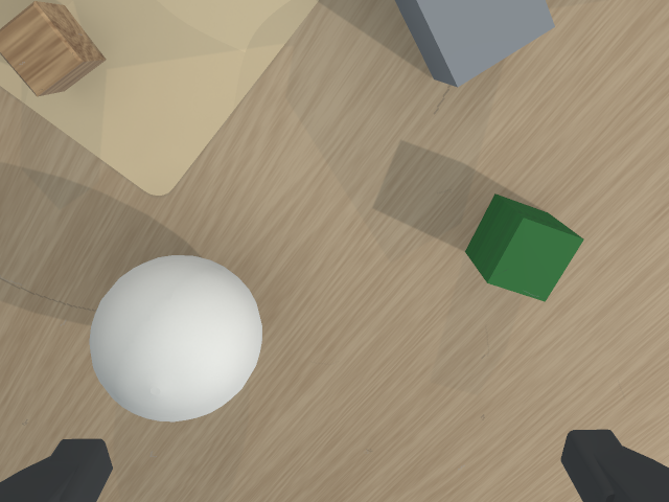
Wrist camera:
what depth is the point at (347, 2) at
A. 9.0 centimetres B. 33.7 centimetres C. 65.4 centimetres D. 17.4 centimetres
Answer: D.
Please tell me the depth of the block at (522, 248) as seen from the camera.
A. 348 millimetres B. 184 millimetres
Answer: B.
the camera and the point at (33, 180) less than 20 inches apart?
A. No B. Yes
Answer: B.
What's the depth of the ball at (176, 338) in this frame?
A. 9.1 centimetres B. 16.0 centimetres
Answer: B.
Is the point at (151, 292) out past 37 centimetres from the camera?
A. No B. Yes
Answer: A.
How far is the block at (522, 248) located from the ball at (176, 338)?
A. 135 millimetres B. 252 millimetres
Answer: A.
